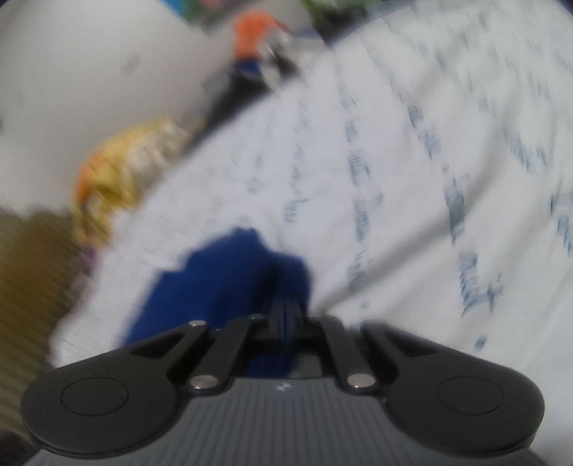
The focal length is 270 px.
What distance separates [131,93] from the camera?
1632 mm

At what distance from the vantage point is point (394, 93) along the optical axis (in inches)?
9.24

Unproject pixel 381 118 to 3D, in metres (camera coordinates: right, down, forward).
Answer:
(0.093, -0.118, 0.226)

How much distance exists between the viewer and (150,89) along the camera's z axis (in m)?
1.675

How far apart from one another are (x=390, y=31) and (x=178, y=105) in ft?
6.380

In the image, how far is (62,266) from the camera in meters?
1.250

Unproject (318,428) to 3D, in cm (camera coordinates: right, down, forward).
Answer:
(0.7, 3.7, 4.3)

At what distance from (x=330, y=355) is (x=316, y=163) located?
0.697ft

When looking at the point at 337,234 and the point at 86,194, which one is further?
the point at 86,194

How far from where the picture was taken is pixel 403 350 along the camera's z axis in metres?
0.069

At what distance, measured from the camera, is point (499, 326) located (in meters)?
0.088

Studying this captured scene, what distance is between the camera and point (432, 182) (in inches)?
6.05

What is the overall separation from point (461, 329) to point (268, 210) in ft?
0.658

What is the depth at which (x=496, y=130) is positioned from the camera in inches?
5.29

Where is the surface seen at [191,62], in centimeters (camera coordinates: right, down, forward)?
(-73.3, -139.0, 165.6)

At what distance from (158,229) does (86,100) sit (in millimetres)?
2049

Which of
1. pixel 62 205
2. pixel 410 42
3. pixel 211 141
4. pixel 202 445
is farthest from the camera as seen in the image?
pixel 62 205

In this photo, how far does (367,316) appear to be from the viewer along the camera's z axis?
0.138m

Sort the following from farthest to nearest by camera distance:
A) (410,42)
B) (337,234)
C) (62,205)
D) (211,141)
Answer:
(62,205)
(211,141)
(410,42)
(337,234)

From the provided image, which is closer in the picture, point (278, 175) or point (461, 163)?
point (461, 163)

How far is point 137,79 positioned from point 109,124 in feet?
1.426

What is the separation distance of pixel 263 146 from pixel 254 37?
3.724 feet

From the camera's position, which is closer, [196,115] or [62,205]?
[196,115]
